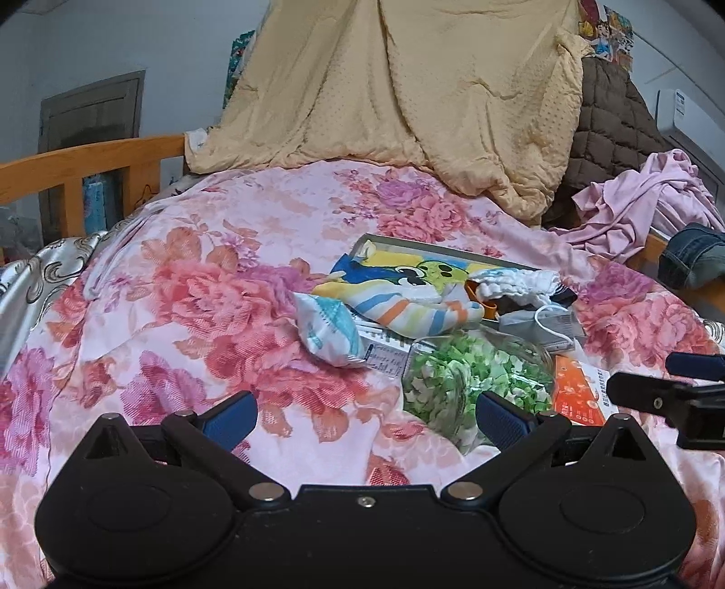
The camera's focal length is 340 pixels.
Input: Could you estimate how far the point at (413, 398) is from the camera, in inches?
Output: 11.6 in
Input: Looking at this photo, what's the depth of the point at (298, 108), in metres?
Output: 0.921 m
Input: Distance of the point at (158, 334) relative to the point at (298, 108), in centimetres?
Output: 96.6 cm
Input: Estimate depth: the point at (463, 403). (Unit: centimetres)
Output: 24.5 cm
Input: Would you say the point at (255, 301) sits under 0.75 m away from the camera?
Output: Yes
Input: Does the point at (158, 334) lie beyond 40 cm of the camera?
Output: No
